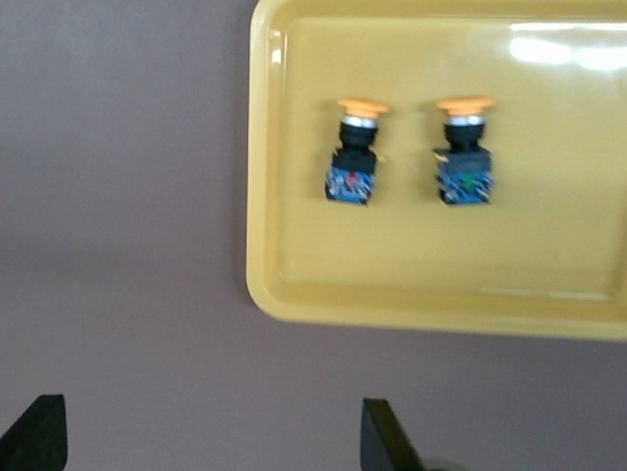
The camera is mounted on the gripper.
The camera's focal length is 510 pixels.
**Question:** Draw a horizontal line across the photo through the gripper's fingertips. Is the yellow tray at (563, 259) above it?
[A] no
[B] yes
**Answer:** [B]

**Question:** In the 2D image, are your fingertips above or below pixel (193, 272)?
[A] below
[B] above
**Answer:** [A]

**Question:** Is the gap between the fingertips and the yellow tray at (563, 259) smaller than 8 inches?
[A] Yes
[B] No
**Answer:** [B]

